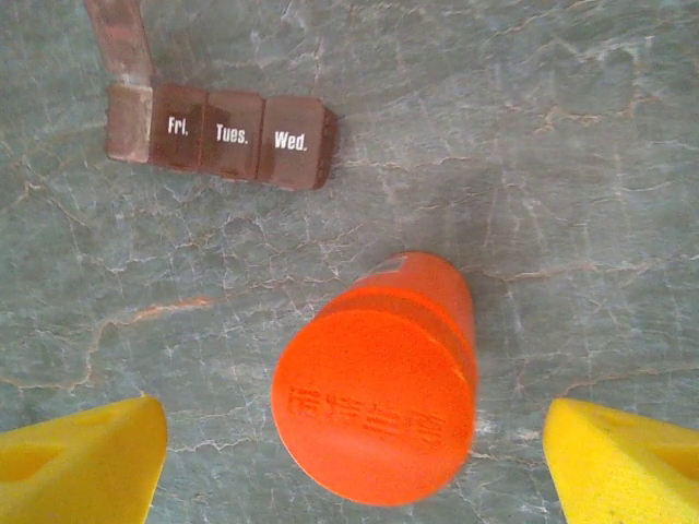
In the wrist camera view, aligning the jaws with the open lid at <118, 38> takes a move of 4 inches left and 3 inches up.
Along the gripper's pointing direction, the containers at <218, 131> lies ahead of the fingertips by 5 inches.
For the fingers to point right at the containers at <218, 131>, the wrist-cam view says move up.
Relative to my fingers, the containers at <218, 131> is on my left.
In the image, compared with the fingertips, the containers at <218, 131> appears higher.
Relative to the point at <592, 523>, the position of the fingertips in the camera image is higher.
